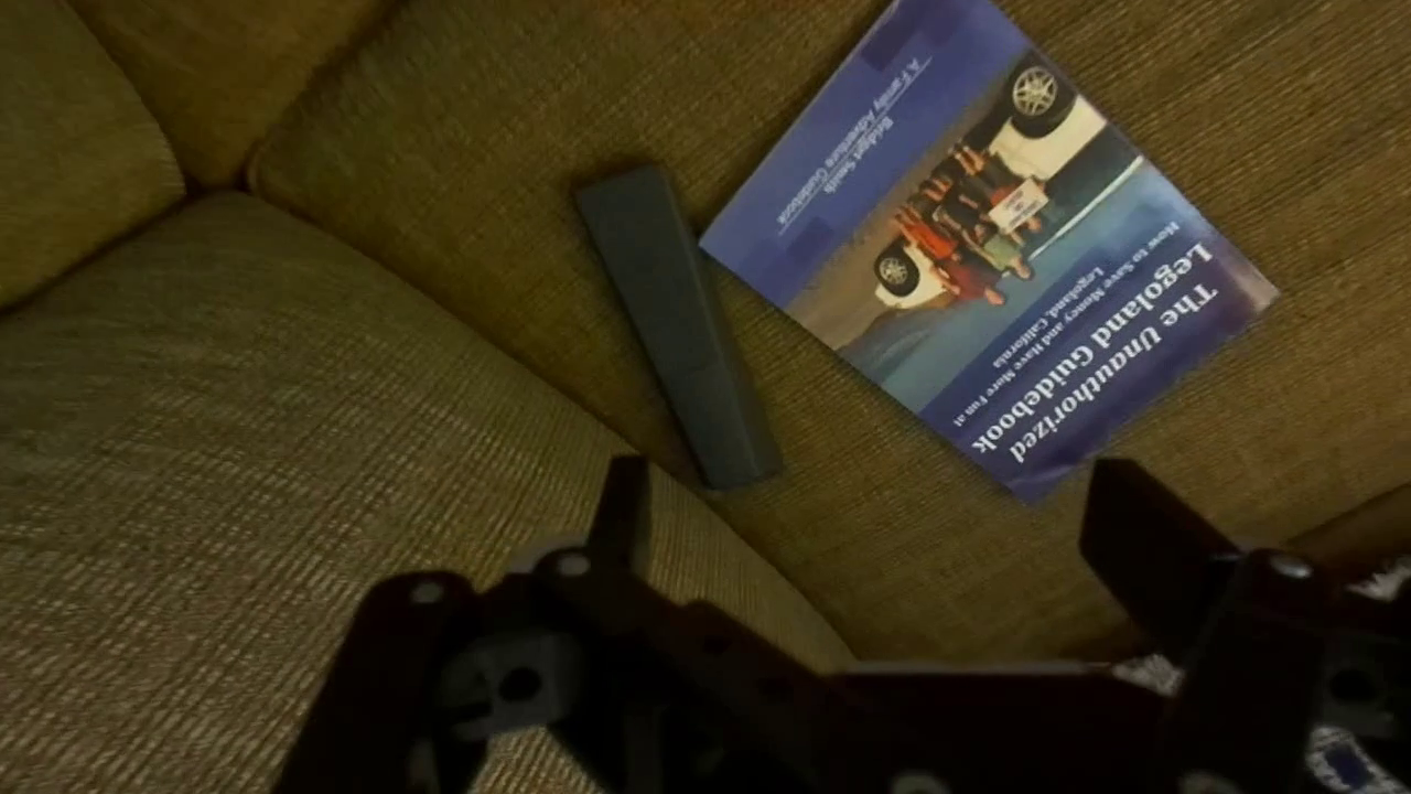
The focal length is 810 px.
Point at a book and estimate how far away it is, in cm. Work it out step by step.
Pixel: (957, 224)
Endpoints: (886, 392), (1106, 120)
Size in pixels = sqrt((1106 - 886)^2 + (392 - 120)^2) = 350 px
True size ≈ 15.2 cm
Distance from the camera = focal length * true size / size in pixels = 810 * 15.2 / 350 = 35.2 cm
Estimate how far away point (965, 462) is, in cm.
42.9
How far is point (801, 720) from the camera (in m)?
0.078
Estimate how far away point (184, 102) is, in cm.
35.1
